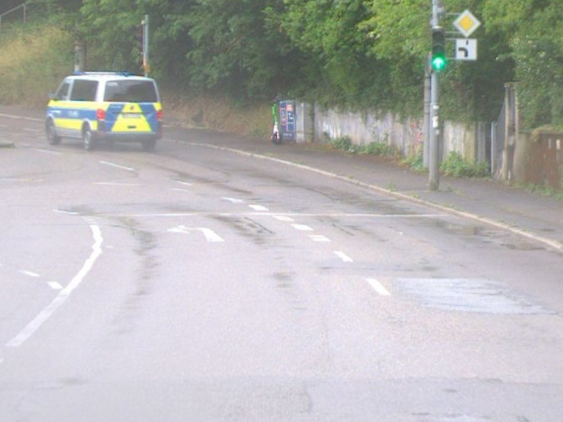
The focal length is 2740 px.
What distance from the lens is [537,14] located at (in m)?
54.4

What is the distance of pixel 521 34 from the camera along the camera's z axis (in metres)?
57.6

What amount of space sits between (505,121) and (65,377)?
133 ft

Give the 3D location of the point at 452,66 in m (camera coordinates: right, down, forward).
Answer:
(3.38, -2.85, 54.20)

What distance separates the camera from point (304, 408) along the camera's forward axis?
52.9 feet

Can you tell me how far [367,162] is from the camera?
62.7 m

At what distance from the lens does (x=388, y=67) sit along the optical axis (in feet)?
221

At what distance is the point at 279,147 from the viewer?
6874 centimetres

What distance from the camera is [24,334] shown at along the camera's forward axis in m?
22.7

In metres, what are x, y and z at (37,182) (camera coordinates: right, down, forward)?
(-5.13, -0.60, 57.70)

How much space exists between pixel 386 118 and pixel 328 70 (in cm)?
465

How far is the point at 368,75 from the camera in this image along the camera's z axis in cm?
6889

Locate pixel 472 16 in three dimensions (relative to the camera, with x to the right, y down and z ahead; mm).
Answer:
(3972, -4038, 57253)

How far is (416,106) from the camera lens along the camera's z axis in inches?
2599
